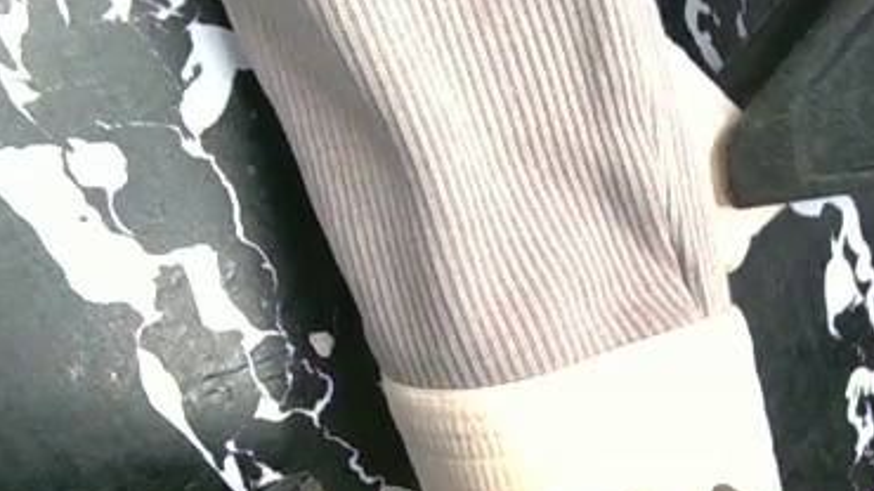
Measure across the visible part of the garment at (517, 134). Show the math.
True size ≈ 5.7 cm
Opposite edges: (319, 220), (686, 62)
Size in the image = √((686 - 319)² + (220 - 62)²) = 400 px
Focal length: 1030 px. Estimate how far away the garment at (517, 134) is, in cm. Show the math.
Distance = focal length · true size / size in the image = 1030 · 5.7 / 400 = 14.7 cm
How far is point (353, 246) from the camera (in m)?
0.15
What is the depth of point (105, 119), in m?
0.14
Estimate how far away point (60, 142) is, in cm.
13.9
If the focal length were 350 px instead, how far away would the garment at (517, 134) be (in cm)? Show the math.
Distance = focal length · true size / size in the image = 350 · 5.7 / 400 = 5.0 cm
